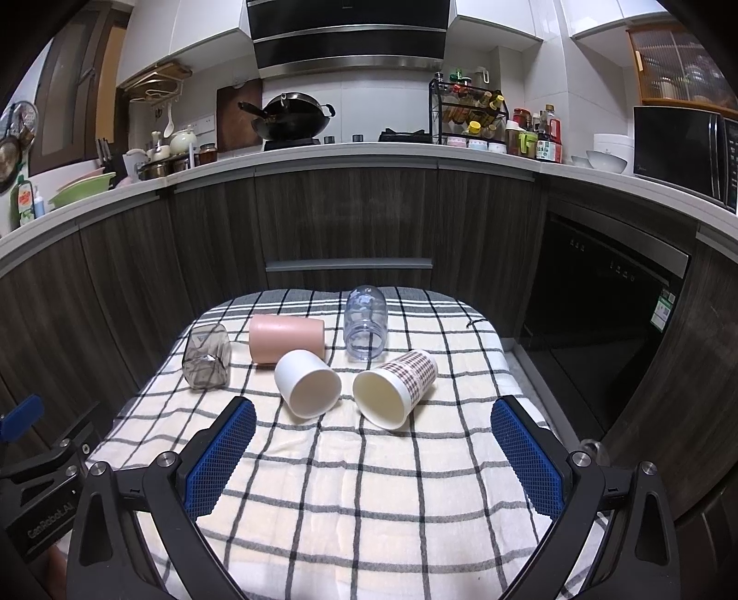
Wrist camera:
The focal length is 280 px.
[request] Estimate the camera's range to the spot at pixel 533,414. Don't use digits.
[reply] thirty-one centimetres
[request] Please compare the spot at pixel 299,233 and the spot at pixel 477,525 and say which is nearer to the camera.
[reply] the spot at pixel 477,525
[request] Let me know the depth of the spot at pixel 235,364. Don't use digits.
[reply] forty centimetres
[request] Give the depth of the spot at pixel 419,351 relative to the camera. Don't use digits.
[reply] thirty-five centimetres
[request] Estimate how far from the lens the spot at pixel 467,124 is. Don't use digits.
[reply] one hundred six centimetres
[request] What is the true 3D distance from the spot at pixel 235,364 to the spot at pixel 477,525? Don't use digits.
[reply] thirty-nine centimetres
